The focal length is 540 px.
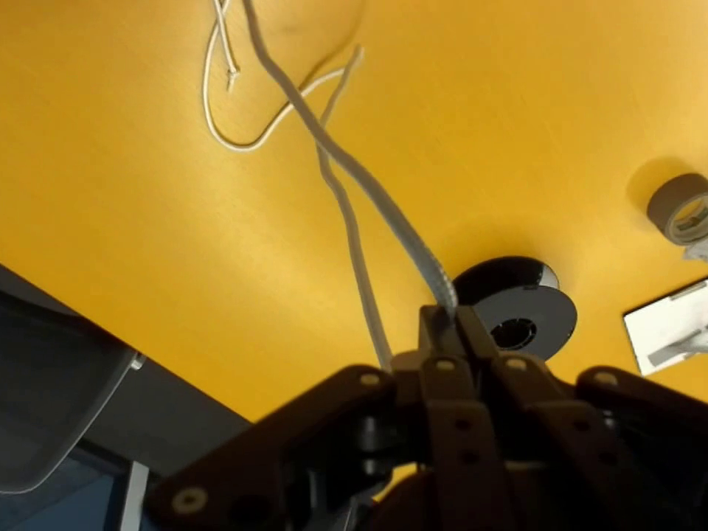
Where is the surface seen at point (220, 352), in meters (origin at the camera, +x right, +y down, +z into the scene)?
(-0.212, 0.140, 0.862)

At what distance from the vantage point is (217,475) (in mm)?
90

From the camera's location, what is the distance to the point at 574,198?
0.753 metres

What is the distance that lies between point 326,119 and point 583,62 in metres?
0.302

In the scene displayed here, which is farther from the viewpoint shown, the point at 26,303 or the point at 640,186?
the point at 26,303

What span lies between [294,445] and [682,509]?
0.061 m

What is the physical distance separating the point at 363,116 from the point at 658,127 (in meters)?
0.382

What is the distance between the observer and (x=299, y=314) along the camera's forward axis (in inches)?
32.60

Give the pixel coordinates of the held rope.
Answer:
[394, 215]

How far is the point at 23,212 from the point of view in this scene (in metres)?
0.655

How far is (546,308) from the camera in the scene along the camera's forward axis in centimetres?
82.3

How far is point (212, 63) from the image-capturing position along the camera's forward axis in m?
0.568

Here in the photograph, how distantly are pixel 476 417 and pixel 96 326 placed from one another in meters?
0.867

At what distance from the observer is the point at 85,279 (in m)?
0.734

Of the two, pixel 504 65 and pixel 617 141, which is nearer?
pixel 504 65

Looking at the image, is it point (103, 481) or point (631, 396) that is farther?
point (103, 481)

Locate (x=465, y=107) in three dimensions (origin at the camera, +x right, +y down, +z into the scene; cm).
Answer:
(13.2, -18.7, 64.0)

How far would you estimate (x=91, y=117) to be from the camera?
23.21 inches
